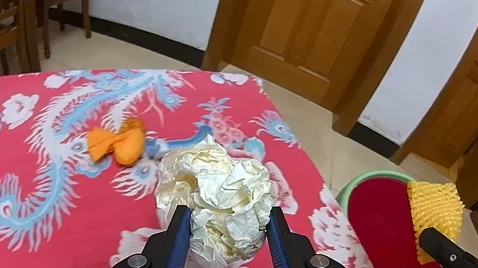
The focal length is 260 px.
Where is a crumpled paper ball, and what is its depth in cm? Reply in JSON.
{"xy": [219, 195], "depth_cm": 11.2}
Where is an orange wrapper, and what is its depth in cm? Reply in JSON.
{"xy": [118, 145], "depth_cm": 23.8}
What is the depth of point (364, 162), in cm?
132.1
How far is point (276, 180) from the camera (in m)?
0.29
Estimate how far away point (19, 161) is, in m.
0.20
